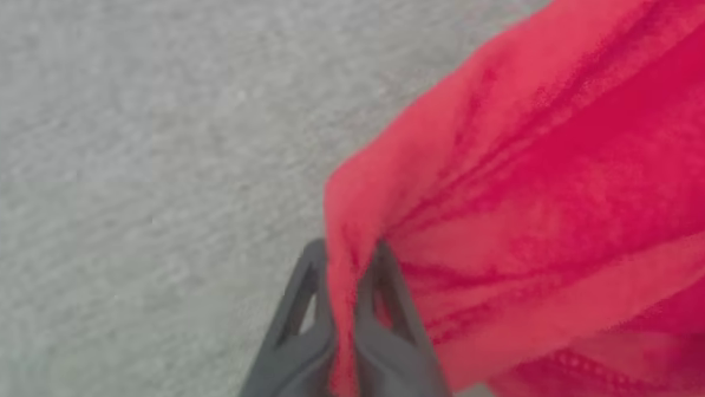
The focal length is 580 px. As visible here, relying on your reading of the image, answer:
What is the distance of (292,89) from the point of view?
0.500ft

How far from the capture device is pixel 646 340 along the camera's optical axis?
12.2cm

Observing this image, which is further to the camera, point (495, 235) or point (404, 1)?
point (404, 1)

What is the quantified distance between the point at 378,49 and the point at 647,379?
0.103m

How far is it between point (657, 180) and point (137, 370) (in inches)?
5.08

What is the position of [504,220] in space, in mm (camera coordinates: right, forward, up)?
(34, 129, -5)

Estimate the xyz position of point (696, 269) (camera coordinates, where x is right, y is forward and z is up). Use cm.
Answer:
(7.2, 11.8, -1.5)

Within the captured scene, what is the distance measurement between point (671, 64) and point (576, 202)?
0.042m

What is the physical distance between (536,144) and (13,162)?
130 millimetres

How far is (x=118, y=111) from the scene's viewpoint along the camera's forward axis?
152 mm

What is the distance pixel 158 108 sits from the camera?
0.499 ft

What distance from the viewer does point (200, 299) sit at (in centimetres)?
13.7

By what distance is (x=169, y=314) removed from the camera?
137mm

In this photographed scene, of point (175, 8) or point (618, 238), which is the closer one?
point (618, 238)

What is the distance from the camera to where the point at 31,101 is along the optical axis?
0.154m

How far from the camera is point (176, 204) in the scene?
144 mm

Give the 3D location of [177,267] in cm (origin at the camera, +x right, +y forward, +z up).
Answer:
(-4.2, 14.0, -1.7)

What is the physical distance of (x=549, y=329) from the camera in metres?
0.115

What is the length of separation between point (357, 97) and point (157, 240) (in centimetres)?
6.1

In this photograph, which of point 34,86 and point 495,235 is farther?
point 34,86

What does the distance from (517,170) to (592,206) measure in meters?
0.019
